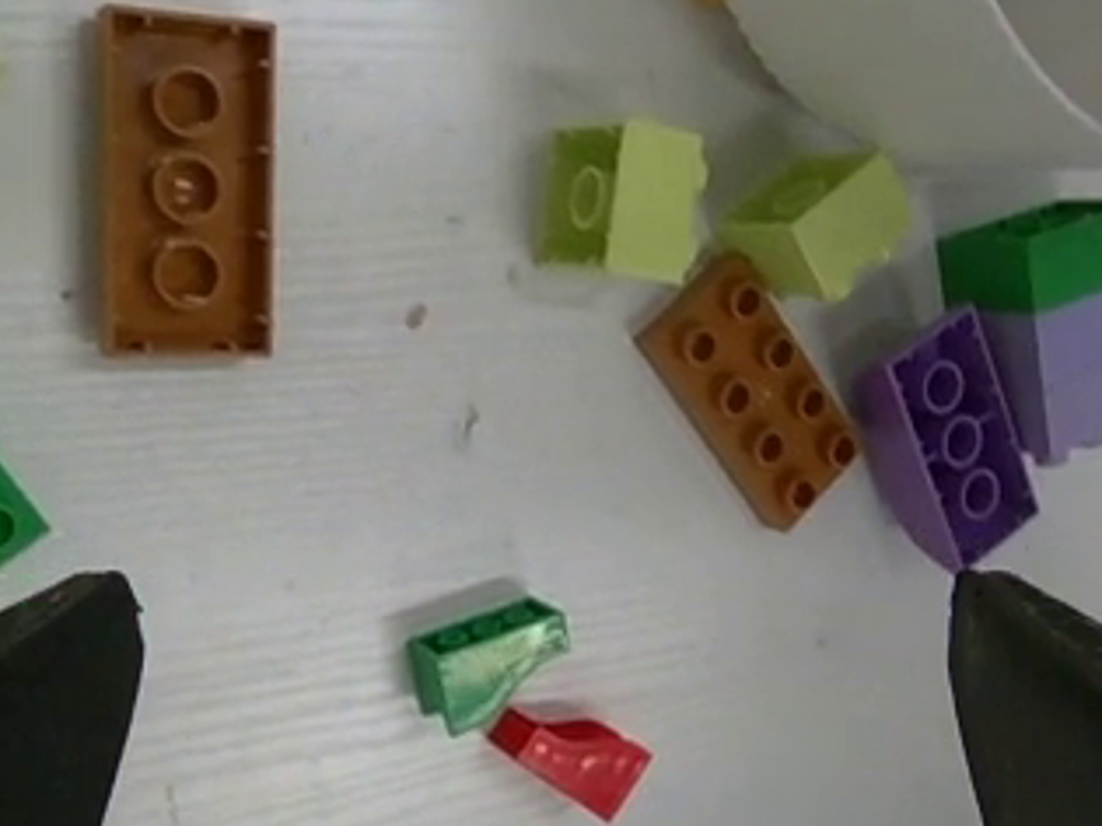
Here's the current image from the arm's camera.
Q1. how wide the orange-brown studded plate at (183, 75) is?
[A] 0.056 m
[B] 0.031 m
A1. B

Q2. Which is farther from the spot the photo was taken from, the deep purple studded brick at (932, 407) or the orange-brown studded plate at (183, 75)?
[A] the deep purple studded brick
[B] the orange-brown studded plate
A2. A

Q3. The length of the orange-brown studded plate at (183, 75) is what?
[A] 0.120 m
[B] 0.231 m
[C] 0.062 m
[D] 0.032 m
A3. C

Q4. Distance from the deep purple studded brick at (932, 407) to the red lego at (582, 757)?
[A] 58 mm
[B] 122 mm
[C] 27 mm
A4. B

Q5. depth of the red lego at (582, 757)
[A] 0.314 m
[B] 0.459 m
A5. A

